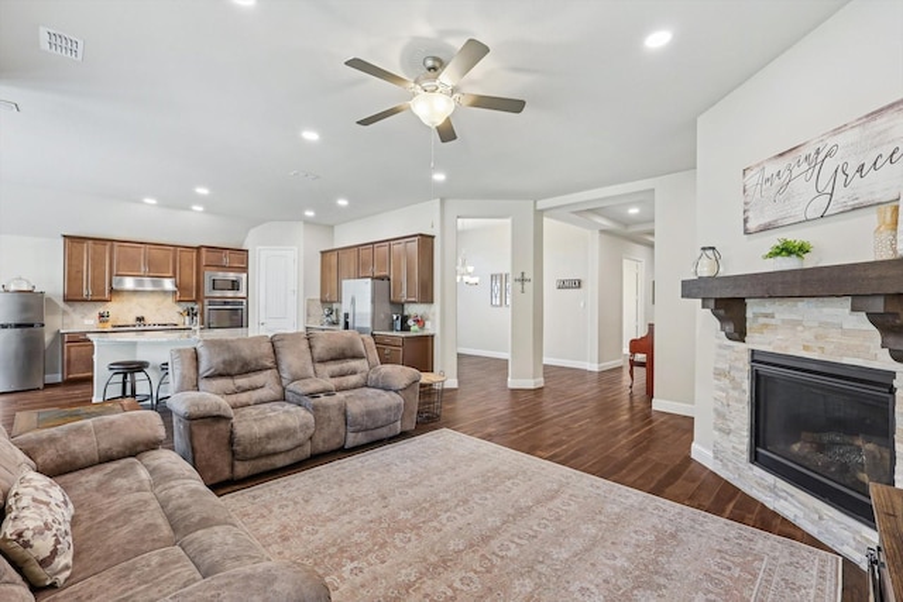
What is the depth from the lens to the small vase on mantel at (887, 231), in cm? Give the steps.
Edge pixels: (886, 203), (885, 259)
Real size parallel to the image plane ≈ 25.3 cm
Size in pixels = √((886 − 885)² + (259 − 203)²) = 56 px
Focal length ≈ 400 px
Depth = focal length × real size / size in pixels = 400 × 25.3 / 56 = 180.7 cm
